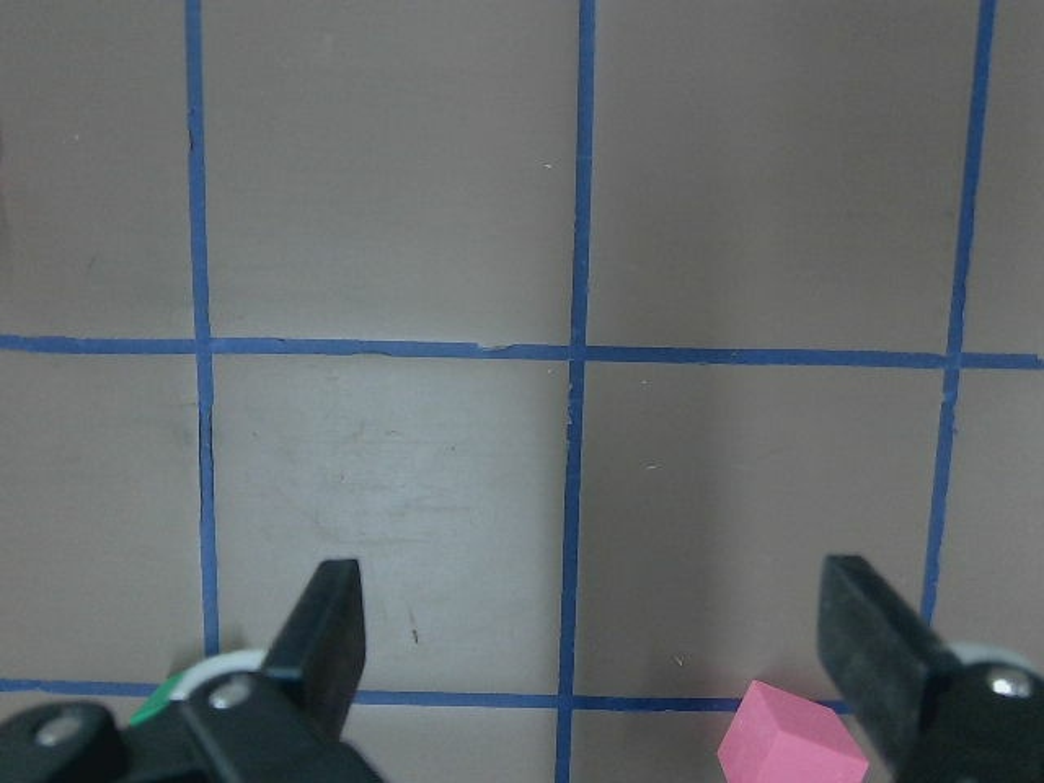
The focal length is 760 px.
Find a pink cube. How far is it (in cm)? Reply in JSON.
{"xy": [793, 741], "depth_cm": 44.9}
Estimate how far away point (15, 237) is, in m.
0.47
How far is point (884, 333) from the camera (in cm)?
47.8
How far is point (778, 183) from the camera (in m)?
0.47
